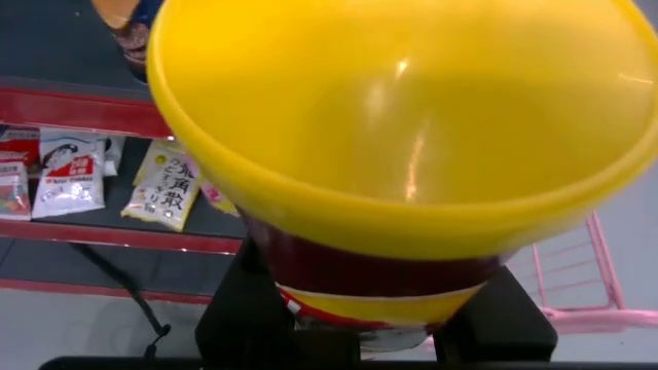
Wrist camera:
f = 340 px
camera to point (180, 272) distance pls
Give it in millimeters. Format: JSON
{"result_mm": 1051}
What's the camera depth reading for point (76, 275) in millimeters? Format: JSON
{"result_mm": 1031}
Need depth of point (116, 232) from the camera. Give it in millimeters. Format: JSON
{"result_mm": 704}
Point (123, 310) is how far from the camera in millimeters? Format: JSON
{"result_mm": 1048}
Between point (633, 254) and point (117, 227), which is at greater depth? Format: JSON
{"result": "point (633, 254)"}
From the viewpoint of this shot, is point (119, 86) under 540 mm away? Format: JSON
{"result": true}
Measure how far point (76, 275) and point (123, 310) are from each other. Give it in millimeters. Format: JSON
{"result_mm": 176}
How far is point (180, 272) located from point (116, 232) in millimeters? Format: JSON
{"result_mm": 389}
